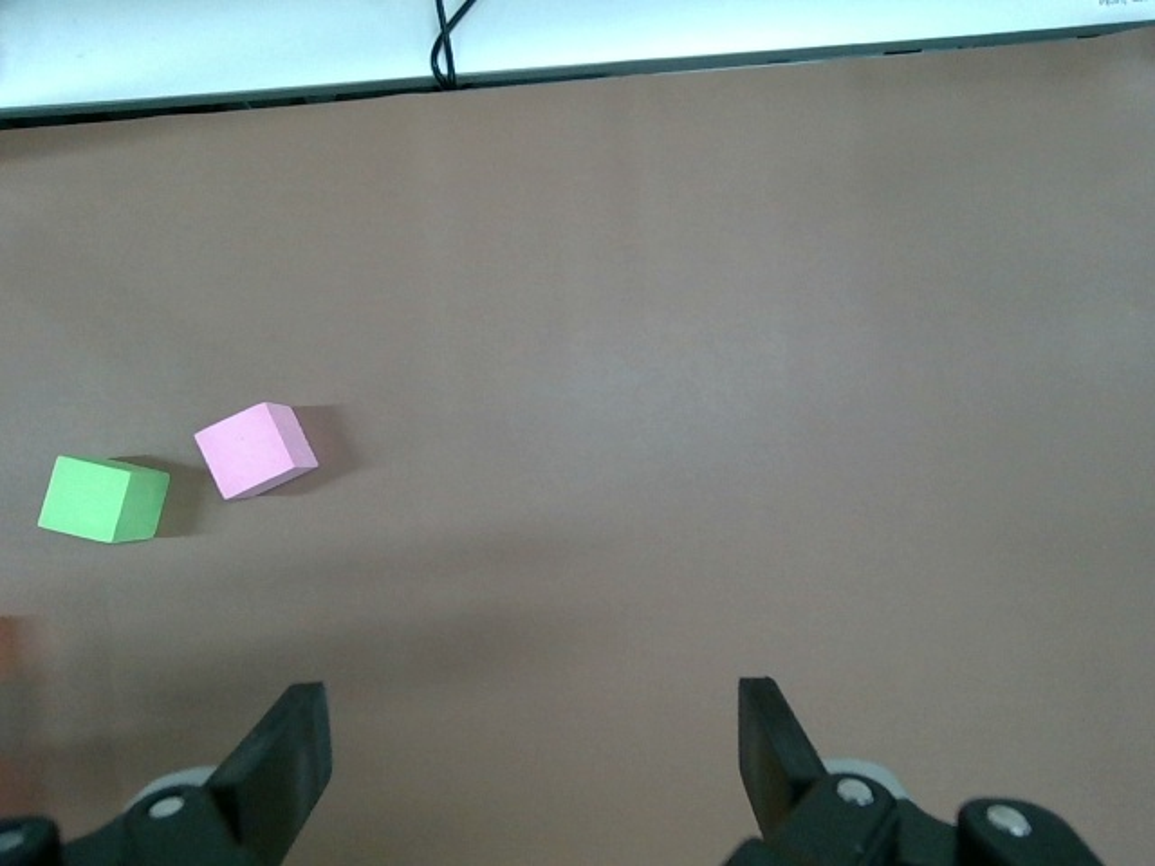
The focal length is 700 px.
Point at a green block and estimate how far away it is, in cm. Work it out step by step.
Pixel: (101, 500)
Opposite edges: (95, 540), (112, 461)
Apparent span = √((112 - 95)² + (540 - 461)²) = 81 px
Real span ≈ 6.5 cm
Distance = focal length · real span / apparent span = 700 · 6.5 / 81 = 56.2 cm
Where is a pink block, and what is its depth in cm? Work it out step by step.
Pixel: (255, 450)
Opposite edges: (211, 470), (302, 429)
Apparent span = √((302 - 211)² + (470 - 429)²) = 100 px
Real span ≈ 7.8 cm
Distance = focal length · real span / apparent span = 700 · 7.8 / 100 = 54.6 cm
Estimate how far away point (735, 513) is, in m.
0.627
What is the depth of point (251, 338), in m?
0.621
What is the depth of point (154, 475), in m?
0.591
